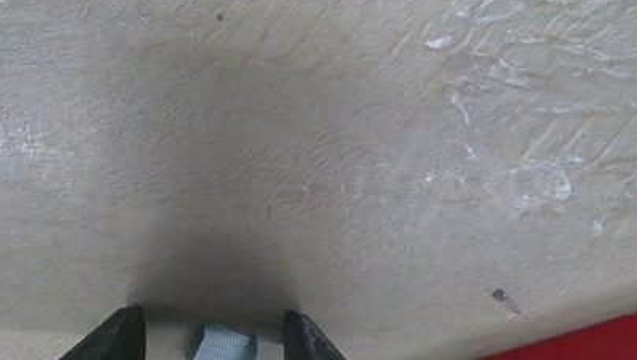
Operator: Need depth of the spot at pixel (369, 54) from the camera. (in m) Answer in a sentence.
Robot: The camera sees the spot at pixel (369, 54) at a depth of 0.126 meters.
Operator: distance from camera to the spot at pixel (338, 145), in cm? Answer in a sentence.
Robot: Measured from the camera, the spot at pixel (338, 145) is 13.2 centimeters away.
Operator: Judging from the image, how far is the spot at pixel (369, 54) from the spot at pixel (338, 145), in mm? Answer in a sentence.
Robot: Measured point to point, the spot at pixel (369, 54) and the spot at pixel (338, 145) are 18 millimeters apart.
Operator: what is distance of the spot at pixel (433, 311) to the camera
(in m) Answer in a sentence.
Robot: The range from the camera to the spot at pixel (433, 311) is 0.150 meters.
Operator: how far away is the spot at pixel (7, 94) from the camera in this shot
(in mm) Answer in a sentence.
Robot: The z-distance from the camera to the spot at pixel (7, 94) is 122 millimeters.
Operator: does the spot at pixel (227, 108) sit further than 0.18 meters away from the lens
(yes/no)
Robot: no
